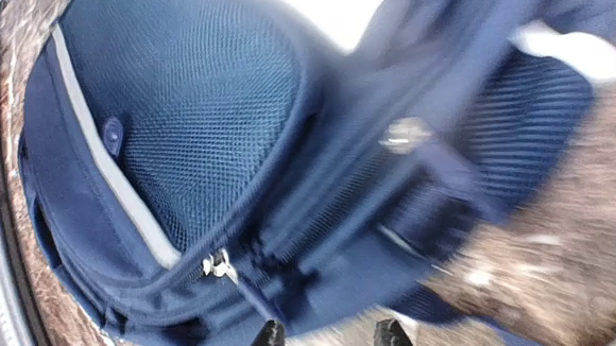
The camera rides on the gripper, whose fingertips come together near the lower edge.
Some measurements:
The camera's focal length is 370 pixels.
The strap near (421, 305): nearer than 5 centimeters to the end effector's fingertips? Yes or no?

No.

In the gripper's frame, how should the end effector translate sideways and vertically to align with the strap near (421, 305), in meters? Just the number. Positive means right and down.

0.051, 0.074

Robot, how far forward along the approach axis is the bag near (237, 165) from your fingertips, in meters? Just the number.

0.057

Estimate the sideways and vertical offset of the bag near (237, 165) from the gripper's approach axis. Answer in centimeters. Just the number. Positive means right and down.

-3.5, -2.6

